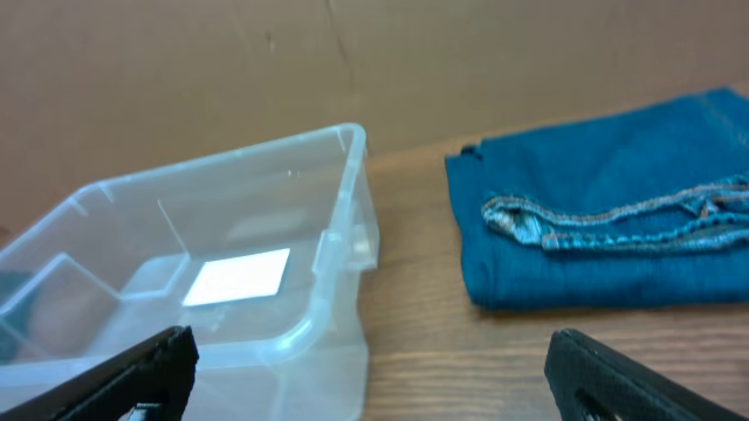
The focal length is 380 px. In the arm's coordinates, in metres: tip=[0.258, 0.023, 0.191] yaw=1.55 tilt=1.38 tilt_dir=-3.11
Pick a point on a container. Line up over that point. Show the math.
Container: pixel (246, 221)
Spot straight below the gripper: below the image
Gap right in the image ≈ -0.220 m
Gap up in the image ≈ 0.339 m
Image right, in the arm's axes = (cos(yaw), sin(yaw)) = (cos(1.55), sin(1.55)) = (0.021, 1.000)
Image up, in the arm's axes = (-sin(yaw), cos(yaw)) = (-1.000, 0.021)
Move = gap right × image right + gap up × image up = -0.220 × (0.021, 1.000) + 0.339 × (-1.000, 0.021) = (-0.344, -0.213) m
Goal = tip + move = (0.258, 0.023) + (-0.344, -0.213) = (-0.086, -0.190) m
Length of the move = √((-0.344)² + (-0.213)²) = 0.405 m
Lined up before the move (within 0.02 m)? 0.405 ≥ 0.02, so no
